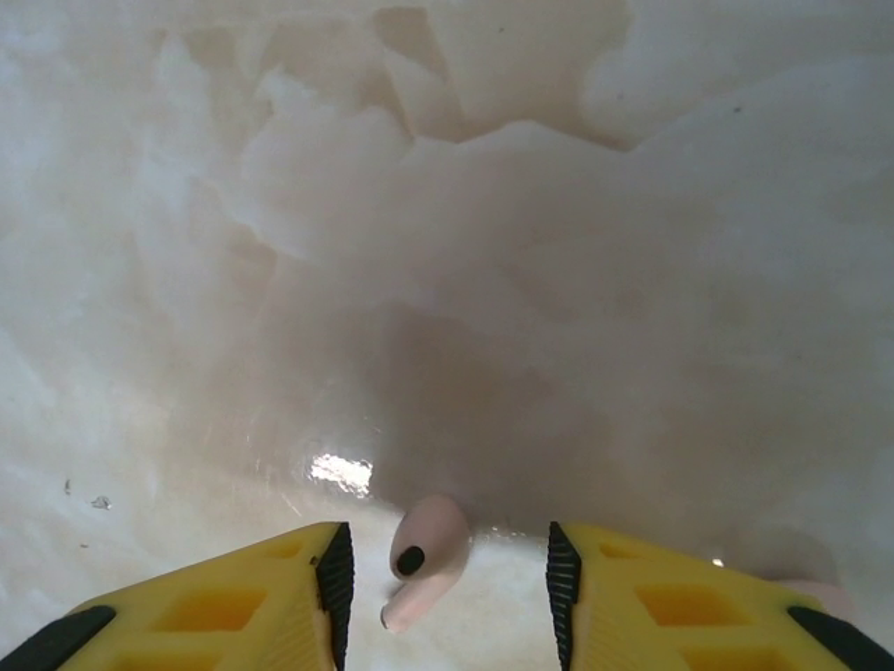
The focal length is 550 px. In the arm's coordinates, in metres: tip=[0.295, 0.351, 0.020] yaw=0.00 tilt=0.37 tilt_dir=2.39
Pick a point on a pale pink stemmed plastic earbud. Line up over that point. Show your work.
Pale pink stemmed plastic earbud: at (423, 557)
Where the gripper would land: (451, 547)
Gap right in the picture ≈ -0.004 m
Gap up in the picture ≈ 0.000 m
Picture right, in the arm's axes = (cos(yaw), sin(yaw)) = (cos(0.00), sin(0.00)) = (1.000, 0.000)
Picture up, in the arm's axes = (-sin(yaw), cos(yaw)) = (0.000, 1.000)
Move = gap right × picture right + gap up × picture up = -0.004 × (1.000, 0.000) + 0.000 × (0.000, 1.000) = (-0.004, 0.000) m
New position = tip + move = (0.295, 0.351) + (-0.004, 0.000) = (0.291, 0.351) m
Length of the move = √((-0.004)² + 0.000²) = 0.004 m
Lined up before moving (within 0.02 m)? 0.004 < 0.02, so yes
